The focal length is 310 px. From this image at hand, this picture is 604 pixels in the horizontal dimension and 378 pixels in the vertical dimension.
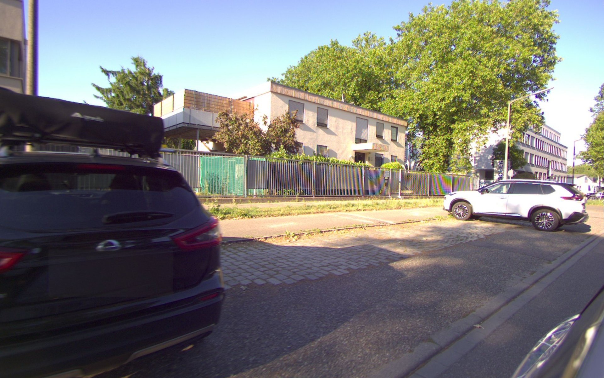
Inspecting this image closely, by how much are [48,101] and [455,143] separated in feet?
111

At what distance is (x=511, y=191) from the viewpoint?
11.4m

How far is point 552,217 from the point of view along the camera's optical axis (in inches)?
417

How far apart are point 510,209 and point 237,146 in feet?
41.4

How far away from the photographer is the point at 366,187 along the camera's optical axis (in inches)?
770

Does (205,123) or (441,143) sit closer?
(205,123)

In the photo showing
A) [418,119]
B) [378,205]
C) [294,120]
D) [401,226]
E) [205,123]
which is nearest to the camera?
[401,226]

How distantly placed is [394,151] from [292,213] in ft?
72.1

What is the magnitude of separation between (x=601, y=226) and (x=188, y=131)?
22640mm

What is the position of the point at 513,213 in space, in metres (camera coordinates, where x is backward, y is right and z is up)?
(-11.36, 7.83, -0.98)

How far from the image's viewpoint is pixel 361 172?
19.2 m

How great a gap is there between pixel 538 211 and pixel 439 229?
4.10m

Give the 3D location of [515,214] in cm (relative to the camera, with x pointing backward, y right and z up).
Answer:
(-1127, 786, -102)

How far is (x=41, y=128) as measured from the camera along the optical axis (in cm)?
226

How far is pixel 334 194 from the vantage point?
17.8 m

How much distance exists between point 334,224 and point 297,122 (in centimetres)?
1056

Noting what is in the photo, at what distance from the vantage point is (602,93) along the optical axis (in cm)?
4377

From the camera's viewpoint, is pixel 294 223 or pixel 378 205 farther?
pixel 378 205

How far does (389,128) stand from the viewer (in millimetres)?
29368

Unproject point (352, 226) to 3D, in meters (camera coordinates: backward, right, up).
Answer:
(-8.91, 1.56, -1.12)

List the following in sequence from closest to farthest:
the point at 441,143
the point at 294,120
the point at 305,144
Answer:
the point at 294,120 → the point at 305,144 → the point at 441,143

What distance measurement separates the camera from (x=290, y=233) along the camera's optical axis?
7.41 m

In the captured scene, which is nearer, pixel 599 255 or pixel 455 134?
pixel 599 255
